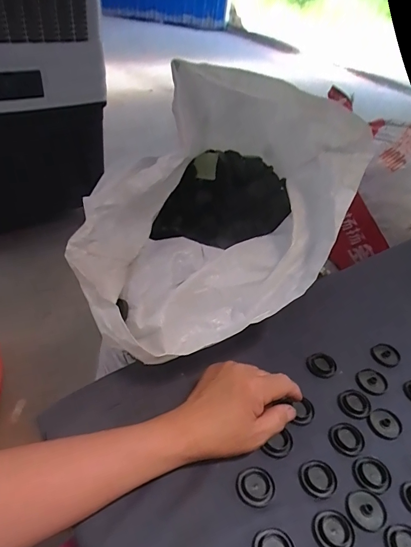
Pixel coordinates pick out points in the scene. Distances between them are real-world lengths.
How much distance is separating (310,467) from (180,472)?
0.404ft

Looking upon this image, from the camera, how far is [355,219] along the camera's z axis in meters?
0.955

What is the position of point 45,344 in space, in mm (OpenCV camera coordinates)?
(-477, 211, 1171)

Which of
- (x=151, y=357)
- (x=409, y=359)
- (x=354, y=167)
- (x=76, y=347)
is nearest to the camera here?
(x=151, y=357)

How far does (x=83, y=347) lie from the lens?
1187mm

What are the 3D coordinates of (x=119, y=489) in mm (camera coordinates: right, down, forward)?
(-69, 175, 317)

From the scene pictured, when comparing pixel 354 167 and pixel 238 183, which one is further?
pixel 238 183

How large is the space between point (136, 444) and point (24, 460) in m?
0.085

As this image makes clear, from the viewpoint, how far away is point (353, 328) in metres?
0.525

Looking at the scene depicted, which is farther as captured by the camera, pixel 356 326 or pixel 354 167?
pixel 356 326

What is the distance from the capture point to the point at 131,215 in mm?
484

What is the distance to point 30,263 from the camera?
1.348 metres

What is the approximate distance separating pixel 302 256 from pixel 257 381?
0.167 metres

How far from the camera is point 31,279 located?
131.7cm

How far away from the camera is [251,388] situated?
14.19 inches

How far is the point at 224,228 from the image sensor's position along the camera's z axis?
0.677m

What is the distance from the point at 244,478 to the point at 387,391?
20.4cm

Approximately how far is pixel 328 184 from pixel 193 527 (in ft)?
1.247

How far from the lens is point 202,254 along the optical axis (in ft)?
1.612

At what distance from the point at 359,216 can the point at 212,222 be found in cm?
46.0

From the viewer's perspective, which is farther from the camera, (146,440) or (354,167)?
(354,167)

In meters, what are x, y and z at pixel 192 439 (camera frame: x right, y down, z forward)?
(-0.011, 0.144, 0.341)

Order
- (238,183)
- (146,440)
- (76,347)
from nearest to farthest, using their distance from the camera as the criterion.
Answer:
(146,440) → (238,183) → (76,347)
